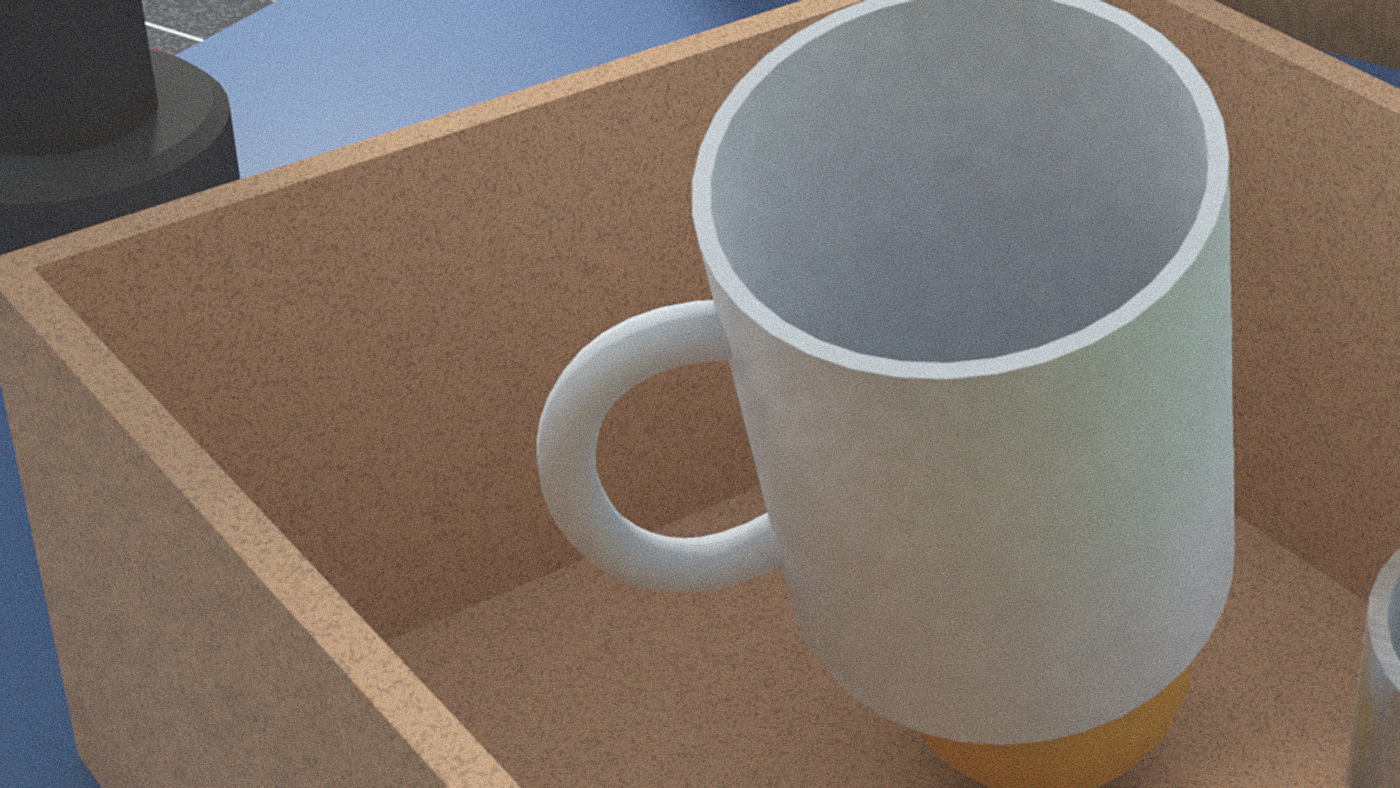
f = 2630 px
From the look of it, the surface at x=1231, y=4 is eighty-seven centimetres from the camera.
From the look of it, the surface at x=546, y=698 is fifty-six centimetres from the camera.
From the look of it, the surface at x=963, y=759 is fifty-one centimetres from the camera.
From the look of it, the mug at x=950, y=244 is forty-nine centimetres from the camera.
From the look of it, the surface at x=192, y=786 is forty-eight centimetres from the camera.
